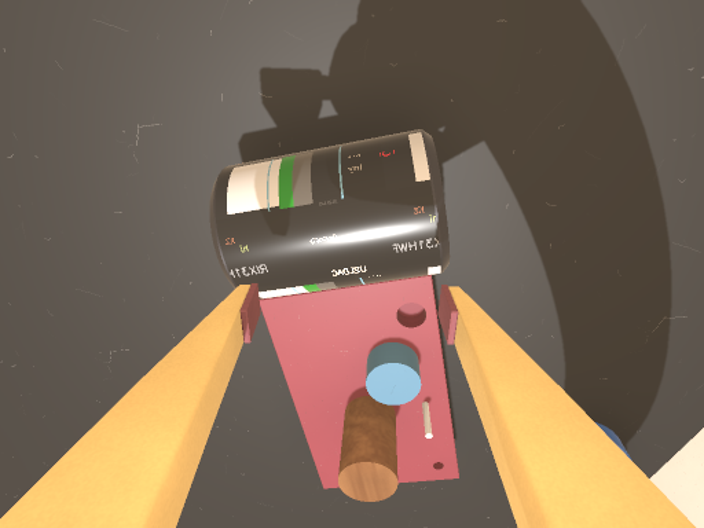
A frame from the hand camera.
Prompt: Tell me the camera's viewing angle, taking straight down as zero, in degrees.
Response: 27°

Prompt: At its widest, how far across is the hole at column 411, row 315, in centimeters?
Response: 2 centimetres

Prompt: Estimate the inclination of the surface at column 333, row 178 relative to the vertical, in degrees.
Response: 41°

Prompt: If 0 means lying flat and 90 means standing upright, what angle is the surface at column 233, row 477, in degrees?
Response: 0°

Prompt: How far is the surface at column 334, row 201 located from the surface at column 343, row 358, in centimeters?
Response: 12 centimetres

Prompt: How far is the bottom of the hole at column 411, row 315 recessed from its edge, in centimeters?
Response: 1 centimetre

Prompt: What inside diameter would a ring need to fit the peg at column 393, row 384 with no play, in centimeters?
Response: 3 centimetres

